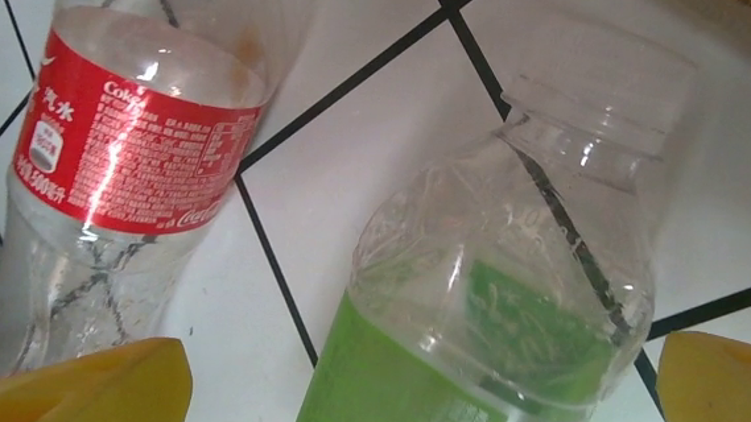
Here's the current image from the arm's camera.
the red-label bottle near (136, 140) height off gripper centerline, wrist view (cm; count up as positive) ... 1.8
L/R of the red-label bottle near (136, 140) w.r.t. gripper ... left
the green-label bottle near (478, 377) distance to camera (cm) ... 8.7
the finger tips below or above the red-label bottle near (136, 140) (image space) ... below
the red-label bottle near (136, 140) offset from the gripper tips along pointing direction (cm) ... 5.8
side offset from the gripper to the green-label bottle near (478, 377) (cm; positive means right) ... 0.9
